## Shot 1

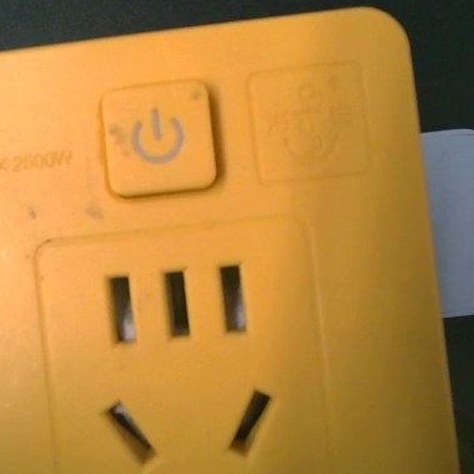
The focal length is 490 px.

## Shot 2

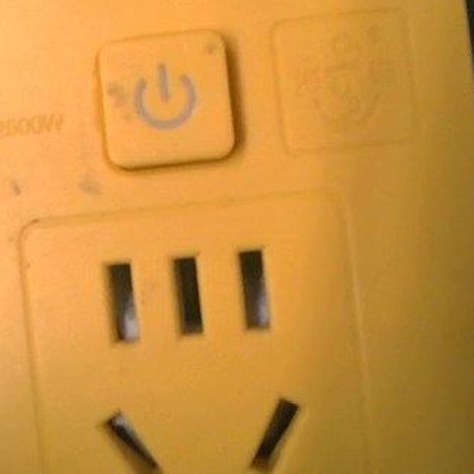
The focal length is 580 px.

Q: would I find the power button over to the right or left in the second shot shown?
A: Left.
